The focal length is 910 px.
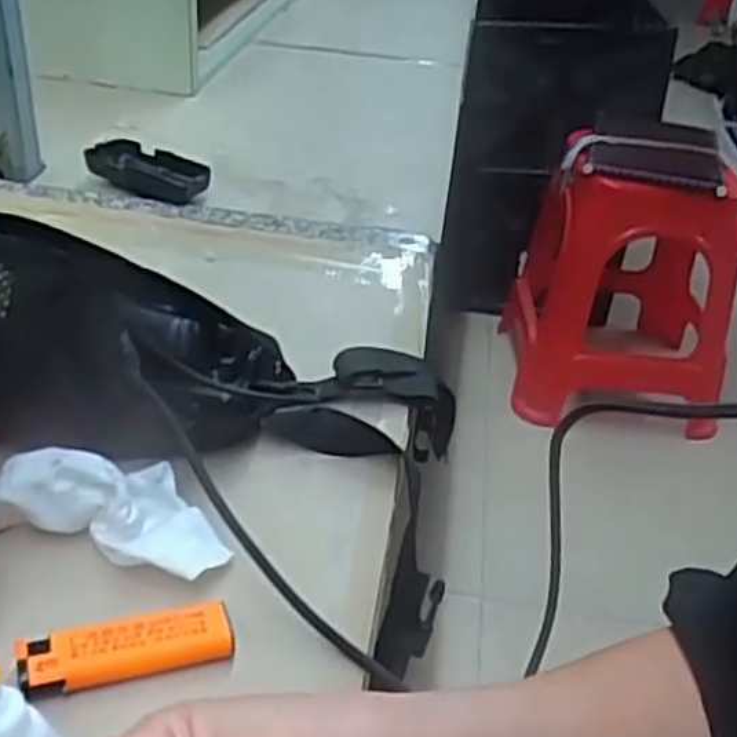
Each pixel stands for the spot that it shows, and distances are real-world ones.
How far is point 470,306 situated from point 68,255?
1764 millimetres

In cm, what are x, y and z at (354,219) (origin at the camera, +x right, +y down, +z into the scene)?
(-1.2, -12.5, 76.1)

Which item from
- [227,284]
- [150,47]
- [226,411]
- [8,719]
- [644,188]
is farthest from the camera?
[644,188]

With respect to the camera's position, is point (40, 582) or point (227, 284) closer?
point (40, 582)

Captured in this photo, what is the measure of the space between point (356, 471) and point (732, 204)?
1.35 m

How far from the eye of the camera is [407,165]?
1.23 meters

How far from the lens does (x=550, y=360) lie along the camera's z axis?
1.75 m

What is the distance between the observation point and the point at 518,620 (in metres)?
1.39

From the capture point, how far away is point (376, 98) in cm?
120.3

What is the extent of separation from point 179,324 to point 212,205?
12.52 inches

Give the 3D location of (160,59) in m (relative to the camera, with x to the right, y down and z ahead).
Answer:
(-0.250, -0.371, 1.092)

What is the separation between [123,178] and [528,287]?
1.35 m

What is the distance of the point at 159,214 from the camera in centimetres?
73.5

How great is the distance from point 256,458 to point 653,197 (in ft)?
4.23

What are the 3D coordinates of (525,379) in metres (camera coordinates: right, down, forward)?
(0.302, 0.021, 1.755)

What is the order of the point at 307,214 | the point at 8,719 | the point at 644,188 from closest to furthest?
the point at 8,719
the point at 307,214
the point at 644,188

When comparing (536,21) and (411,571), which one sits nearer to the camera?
(411,571)

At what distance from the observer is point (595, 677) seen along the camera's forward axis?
1.137ft

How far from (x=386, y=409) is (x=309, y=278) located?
0.17 m

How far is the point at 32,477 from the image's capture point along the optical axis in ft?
1.34

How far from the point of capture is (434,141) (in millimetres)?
1211

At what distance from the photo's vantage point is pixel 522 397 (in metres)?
1.76

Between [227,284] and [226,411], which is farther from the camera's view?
[227,284]
